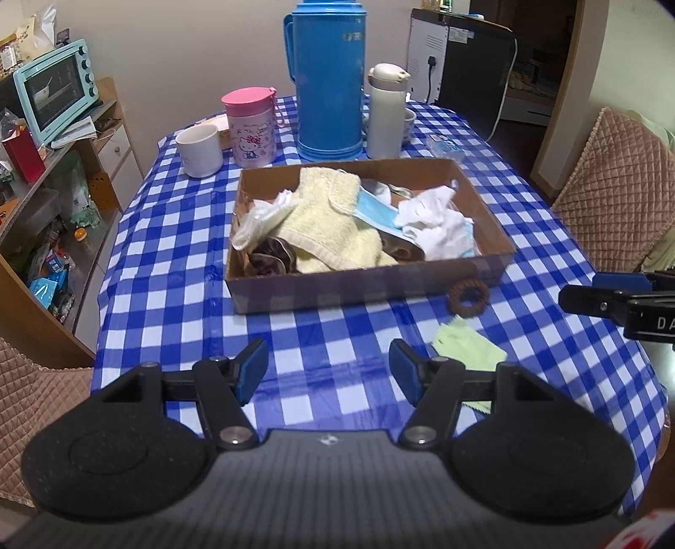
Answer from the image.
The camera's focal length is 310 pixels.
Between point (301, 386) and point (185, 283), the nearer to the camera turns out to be point (301, 386).
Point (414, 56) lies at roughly 39.5 in from the camera.
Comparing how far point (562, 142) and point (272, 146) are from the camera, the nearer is point (272, 146).
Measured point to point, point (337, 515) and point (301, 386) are 10.8 in apart.
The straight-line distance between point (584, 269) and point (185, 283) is 24.4 in.
